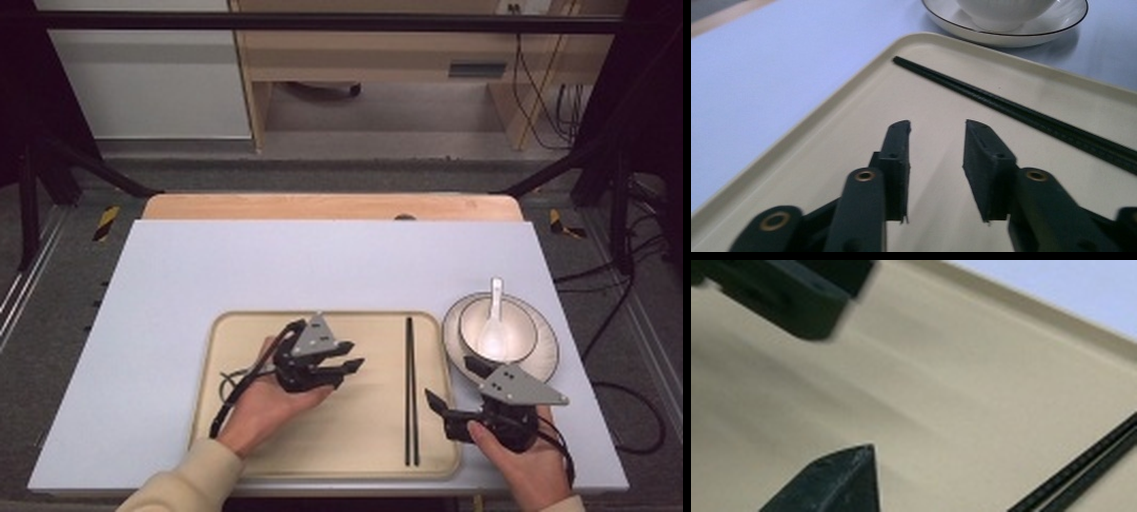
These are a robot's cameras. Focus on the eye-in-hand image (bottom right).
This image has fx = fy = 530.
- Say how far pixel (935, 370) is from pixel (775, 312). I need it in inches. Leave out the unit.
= 3.2
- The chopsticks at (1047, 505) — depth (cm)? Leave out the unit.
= 18.2
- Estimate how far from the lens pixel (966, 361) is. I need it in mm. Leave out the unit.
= 260
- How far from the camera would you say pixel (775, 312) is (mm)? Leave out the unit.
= 200
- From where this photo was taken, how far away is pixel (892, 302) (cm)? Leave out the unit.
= 31.1
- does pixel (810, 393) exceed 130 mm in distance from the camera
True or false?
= true
